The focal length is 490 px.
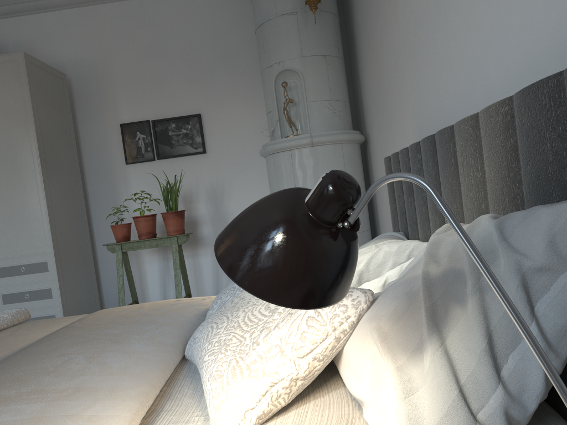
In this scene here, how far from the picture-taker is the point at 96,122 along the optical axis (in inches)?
163

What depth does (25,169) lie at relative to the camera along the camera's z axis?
3.42m

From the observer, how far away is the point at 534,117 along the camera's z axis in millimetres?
798

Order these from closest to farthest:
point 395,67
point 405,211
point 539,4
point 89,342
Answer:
1. point 539,4
2. point 89,342
3. point 405,211
4. point 395,67

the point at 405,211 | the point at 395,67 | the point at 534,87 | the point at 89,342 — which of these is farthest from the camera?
the point at 395,67

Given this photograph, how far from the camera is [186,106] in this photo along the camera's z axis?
4104 millimetres

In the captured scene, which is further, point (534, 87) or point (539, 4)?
point (539, 4)

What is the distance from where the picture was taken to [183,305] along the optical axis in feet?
5.74

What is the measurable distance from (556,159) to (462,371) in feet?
1.17

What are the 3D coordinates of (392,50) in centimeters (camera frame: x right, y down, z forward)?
(55, -86, 247)

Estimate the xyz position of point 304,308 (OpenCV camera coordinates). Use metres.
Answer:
(0.02, 0.09, 0.48)

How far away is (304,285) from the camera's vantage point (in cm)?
47

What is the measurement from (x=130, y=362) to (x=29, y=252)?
2726 millimetres

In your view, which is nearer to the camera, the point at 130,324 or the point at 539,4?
the point at 539,4

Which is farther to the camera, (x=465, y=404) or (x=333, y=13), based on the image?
(x=333, y=13)

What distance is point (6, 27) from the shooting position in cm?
412

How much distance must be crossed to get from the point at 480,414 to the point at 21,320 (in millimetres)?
2008

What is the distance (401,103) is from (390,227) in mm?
977

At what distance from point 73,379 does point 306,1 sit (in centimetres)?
283

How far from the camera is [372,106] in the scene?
326 cm

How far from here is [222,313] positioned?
3.75ft

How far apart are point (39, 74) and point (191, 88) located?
1.14 meters

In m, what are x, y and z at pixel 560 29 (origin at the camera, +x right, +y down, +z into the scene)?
(0.55, -0.38, 0.98)
